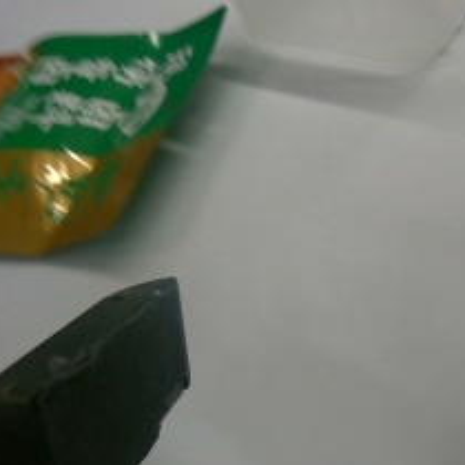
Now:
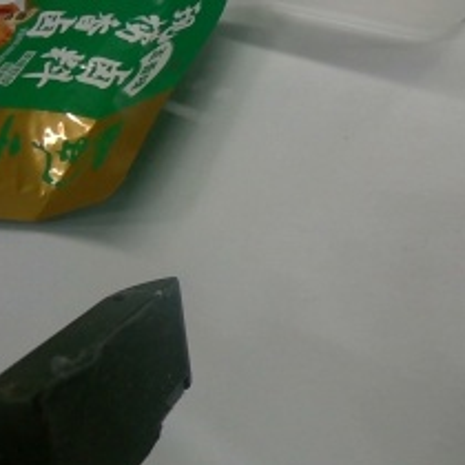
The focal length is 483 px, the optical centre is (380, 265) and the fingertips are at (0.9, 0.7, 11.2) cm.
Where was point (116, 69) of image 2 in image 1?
[115, 111]
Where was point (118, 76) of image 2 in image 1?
[118, 118]
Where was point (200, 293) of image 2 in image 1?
[197, 307]
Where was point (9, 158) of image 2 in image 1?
[16, 197]
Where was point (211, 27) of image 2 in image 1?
[201, 68]
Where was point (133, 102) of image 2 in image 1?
[131, 141]
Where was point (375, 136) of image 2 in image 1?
[356, 164]
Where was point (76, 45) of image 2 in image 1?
[78, 91]
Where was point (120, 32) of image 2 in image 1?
[119, 76]
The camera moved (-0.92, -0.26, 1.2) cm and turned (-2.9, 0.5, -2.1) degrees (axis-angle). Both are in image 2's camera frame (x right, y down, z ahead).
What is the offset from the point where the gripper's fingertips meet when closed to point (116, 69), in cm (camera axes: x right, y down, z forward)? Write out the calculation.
In image 1: (115, 111)
Lens distortion: small
With the camera's turn undone = (115, 111) rotated by (2.9, -0.5, 2.1) degrees = (111, 73)
Shift in x = 111 - 116 = -5 px, too small to triangulate
Depth ~ 23.9 cm
Right of the camera ~ -13.2 cm
Down from the camera ~ -9.8 cm
Offset = (right, down, depth) - fingertips = (-13.2, -9.8, 23.9) - (0.9, 0.7, 11.2) = (-14.1, -10.5, 12.7) cm
If I closed now, would that point be between the fingertips? no
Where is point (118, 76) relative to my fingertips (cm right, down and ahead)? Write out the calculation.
In image 1: (118, 118)
Lens distortion: small
With the camera's turn undone = (118, 118) rotated by (2.9, -0.5, 2.1) degrees = (114, 80)
Shift in x = 114 - 118 = -4 px, too small to triangulate
Depth ~ 23.6 cm
Right of the camera = (x - centre x) * depth / focal length = (118 - 380) * 23.6 / 483 = -12.8 cm
Down from the camera = (y - centre y) * depth / focal length = (76 - 265) * 23.6 / 483 = -9.2 cm
Offset = (right, down, depth) - fingertips = (-12.8, -9.2, 23.6) - (0.9, 0.7, 11.2) = (-13.7, -9.9, 12.4) cm
If I closed now, would that point be between the fingertips? no
